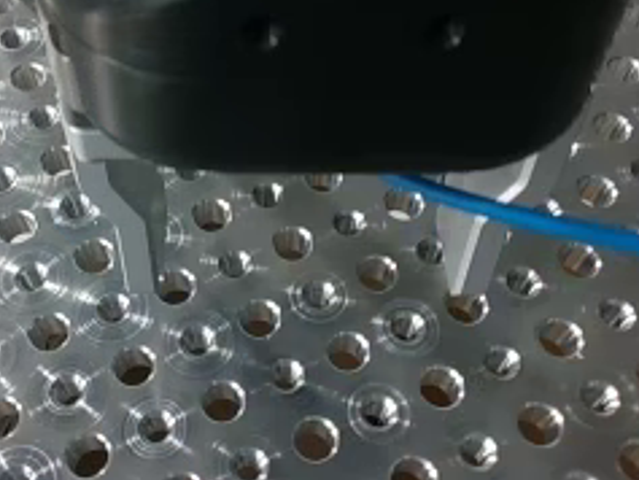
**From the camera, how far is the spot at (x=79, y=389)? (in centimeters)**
16.9 cm

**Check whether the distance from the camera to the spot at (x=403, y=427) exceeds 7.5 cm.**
yes

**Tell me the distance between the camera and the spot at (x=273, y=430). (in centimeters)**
16.5 cm

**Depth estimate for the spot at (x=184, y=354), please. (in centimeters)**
17.2 cm

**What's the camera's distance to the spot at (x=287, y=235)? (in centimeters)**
18.9 cm

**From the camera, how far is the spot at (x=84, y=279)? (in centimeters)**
17.8 cm

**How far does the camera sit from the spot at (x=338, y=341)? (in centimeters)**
17.7 cm

